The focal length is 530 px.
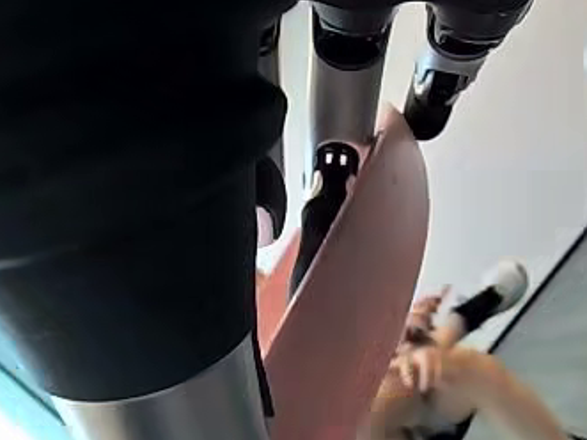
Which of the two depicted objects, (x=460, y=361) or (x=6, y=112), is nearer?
(x=6, y=112)

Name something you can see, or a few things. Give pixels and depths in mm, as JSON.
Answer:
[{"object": "plate", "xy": [344, 311], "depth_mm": 118}]

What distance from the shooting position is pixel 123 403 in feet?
0.206

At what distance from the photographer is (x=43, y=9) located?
0.149 ft

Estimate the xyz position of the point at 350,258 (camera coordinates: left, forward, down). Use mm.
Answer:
(-13, 121, 9)

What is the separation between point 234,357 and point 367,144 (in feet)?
0.284

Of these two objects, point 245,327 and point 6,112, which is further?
point 245,327

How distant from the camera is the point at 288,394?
0.349ft

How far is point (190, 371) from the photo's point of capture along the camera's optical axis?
0.064 metres

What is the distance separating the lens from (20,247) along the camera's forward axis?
1.99 inches

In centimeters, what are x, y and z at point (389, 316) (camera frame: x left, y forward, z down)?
(-2.4, 13.2, 2.4)

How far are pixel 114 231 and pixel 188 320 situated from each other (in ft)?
0.047

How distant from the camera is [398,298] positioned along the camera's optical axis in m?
0.135

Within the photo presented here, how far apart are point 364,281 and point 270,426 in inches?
1.58

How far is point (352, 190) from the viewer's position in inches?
5.12

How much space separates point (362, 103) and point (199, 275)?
0.090 m

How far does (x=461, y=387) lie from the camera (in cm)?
110.2
